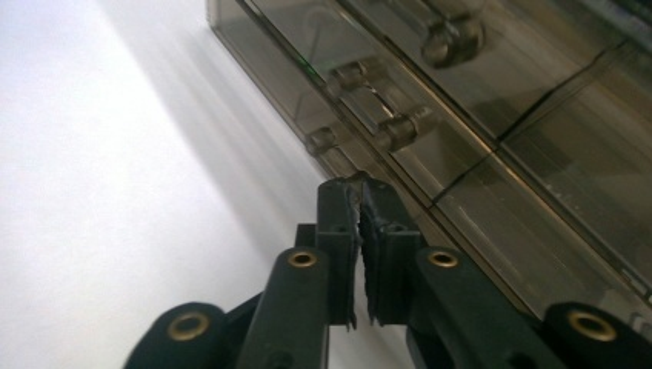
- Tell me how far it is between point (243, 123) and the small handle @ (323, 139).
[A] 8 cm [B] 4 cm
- B
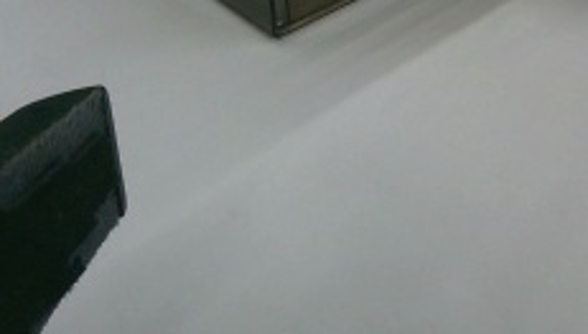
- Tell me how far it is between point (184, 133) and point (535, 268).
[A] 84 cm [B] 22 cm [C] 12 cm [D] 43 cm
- C
